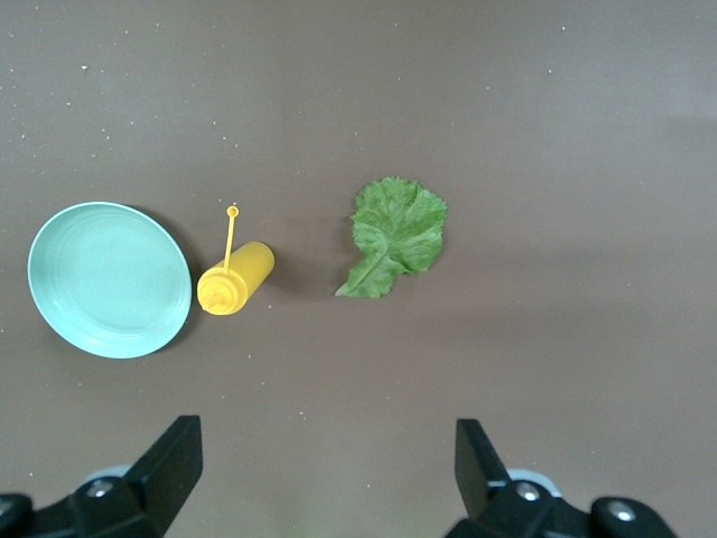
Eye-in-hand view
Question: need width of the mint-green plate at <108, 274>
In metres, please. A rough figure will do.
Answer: It's about 0.20 metres across.

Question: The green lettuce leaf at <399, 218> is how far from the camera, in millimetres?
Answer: Looks like 524 millimetres.

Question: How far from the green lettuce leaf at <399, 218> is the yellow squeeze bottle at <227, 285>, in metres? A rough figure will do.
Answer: It's about 0.22 metres.

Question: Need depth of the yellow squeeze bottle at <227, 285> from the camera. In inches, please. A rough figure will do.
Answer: It's roughly 16 inches from the lens.

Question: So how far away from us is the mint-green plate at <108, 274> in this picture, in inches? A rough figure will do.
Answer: 21 inches, roughly.

